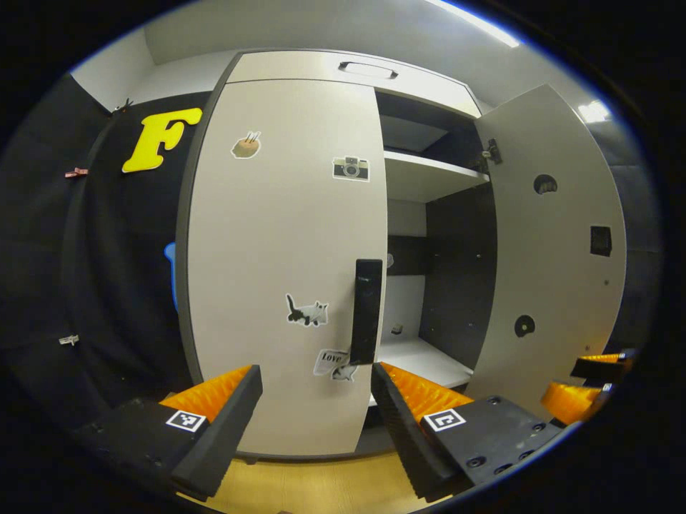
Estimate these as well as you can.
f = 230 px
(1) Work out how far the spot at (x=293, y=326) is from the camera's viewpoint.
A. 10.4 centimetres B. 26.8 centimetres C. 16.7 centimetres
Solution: B
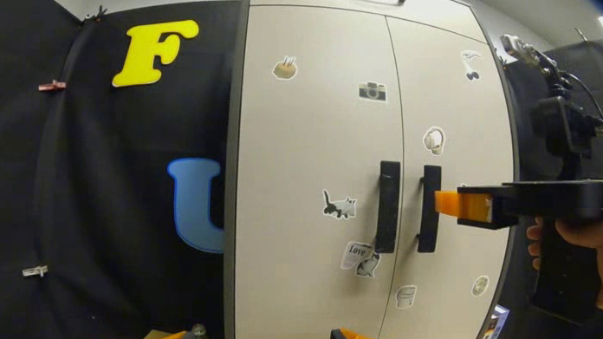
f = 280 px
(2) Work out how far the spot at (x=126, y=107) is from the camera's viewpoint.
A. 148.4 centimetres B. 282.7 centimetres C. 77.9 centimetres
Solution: C
